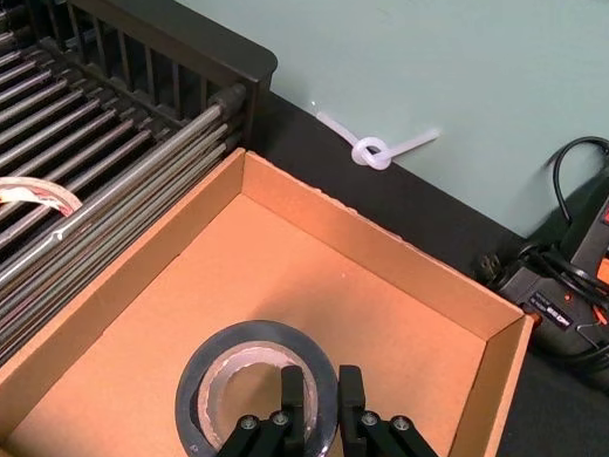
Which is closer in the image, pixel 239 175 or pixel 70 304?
pixel 70 304

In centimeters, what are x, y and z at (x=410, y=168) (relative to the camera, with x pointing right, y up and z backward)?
(8.3, 4.7, -36.1)

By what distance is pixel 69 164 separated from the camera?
297 millimetres

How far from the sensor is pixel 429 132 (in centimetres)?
33.1

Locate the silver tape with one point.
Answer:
[233, 395]

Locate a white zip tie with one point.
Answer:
(376,149)

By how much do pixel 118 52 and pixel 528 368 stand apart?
351 mm

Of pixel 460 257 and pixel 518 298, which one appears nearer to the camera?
pixel 518 298

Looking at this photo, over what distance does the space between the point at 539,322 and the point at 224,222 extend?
0.204 m

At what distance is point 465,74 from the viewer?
0.952ft

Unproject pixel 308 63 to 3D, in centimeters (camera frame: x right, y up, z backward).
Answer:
(0.3, 12.6, -35.7)

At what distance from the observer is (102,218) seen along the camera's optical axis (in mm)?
216

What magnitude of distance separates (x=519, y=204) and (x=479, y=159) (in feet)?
0.142

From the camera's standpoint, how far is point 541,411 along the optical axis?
0.863ft

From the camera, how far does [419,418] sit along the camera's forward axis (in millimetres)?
248

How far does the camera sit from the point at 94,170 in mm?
295

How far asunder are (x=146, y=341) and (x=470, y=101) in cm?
24.6

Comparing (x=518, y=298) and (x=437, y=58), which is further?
(x=437, y=58)

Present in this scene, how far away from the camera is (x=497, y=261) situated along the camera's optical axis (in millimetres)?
296
